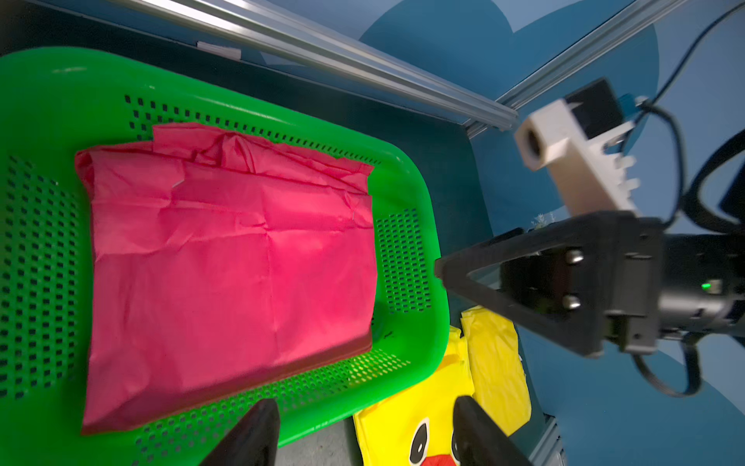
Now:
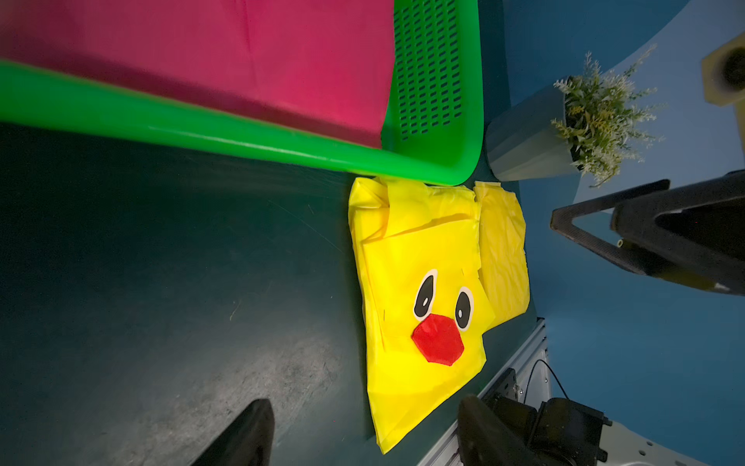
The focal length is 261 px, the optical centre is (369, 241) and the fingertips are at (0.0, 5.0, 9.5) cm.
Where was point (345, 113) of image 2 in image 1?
[341, 333]
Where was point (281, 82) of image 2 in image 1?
[294, 338]
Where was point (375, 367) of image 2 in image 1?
out of view
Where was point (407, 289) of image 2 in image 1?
[401, 442]
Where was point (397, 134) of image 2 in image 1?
[385, 308]
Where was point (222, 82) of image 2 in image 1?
[255, 361]
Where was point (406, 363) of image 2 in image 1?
out of view
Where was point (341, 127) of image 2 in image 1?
[339, 346]
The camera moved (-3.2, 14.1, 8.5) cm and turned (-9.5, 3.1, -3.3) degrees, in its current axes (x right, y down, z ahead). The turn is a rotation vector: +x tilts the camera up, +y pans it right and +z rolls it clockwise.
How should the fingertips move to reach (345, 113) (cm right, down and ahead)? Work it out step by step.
In image 1: (341, 333)
Lens distortion: small, but non-square pixels can throw off triangulation
Depth by eye ≈ 20.6 cm
Right of the camera ≈ -1.9 cm
Down from the camera ≈ -9.5 cm
Offset = (right, down, depth) - fingertips = (-1.9, -9.5, 20.6) - (0.0, 5.0, 9.5) = (-1.9, -14.5, 11.1) cm
Between the fingers? no
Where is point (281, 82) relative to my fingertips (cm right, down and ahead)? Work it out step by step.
In image 1: (294, 338)
Lens distortion: small, but non-square pixels can throw off triangulation
Depth by eye ≈ 17.2 cm
Right of the camera ≈ -5.8 cm
Down from the camera ≈ -9.9 cm
Offset = (right, down, depth) - fingertips = (-5.8, -9.9, 17.2) - (0.0, 5.0, 9.5) = (-5.8, -14.9, 7.7) cm
Between the fingers? no
